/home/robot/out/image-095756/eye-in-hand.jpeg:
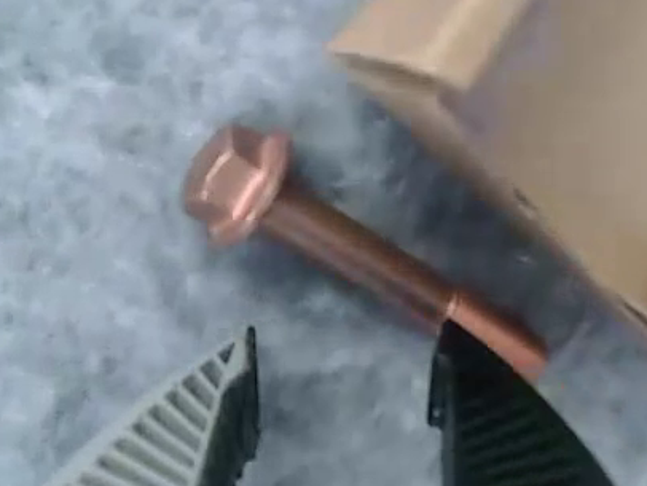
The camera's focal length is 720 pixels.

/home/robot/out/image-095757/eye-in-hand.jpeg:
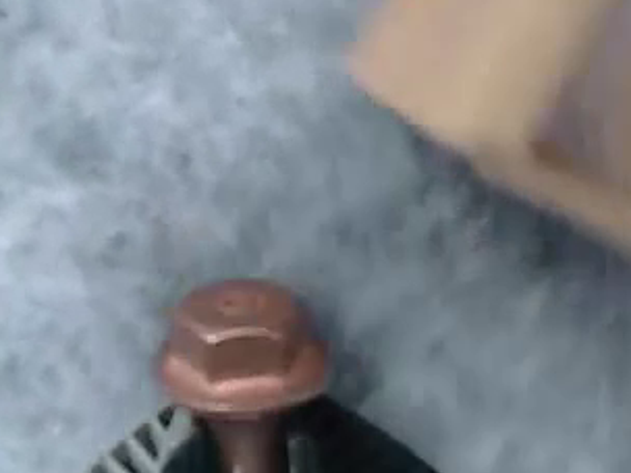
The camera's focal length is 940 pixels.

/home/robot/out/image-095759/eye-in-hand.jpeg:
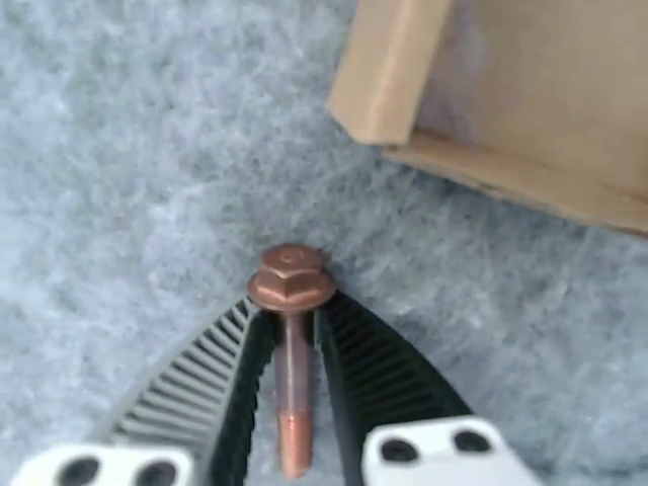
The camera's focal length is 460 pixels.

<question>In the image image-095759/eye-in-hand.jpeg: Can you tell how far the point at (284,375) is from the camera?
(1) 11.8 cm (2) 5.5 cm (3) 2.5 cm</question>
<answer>1</answer>
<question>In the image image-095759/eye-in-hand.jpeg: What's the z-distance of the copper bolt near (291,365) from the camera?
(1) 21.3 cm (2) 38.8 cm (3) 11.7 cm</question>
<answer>3</answer>
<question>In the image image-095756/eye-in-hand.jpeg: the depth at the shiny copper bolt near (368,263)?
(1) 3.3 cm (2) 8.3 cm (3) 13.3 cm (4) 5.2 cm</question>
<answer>3</answer>
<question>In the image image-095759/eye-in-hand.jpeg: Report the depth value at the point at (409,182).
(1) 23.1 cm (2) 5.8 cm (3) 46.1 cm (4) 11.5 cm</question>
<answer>4</answer>
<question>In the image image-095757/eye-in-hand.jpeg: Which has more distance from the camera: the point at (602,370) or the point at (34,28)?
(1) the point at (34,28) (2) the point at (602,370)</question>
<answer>2</answer>
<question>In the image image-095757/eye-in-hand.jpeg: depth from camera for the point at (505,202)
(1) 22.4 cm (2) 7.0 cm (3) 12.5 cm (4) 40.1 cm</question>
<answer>3</answer>
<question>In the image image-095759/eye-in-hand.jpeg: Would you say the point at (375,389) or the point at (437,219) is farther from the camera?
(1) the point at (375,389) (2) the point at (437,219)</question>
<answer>2</answer>
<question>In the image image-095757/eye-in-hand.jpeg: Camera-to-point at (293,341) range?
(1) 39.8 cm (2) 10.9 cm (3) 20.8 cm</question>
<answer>2</answer>
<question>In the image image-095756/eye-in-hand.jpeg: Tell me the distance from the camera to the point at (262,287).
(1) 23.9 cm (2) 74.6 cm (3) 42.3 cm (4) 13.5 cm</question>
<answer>4</answer>
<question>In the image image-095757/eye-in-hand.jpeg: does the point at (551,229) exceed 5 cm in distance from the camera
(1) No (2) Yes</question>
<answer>2</answer>
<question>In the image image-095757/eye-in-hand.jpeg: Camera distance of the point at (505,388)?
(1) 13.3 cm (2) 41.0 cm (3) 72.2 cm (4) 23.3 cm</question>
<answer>1</answer>
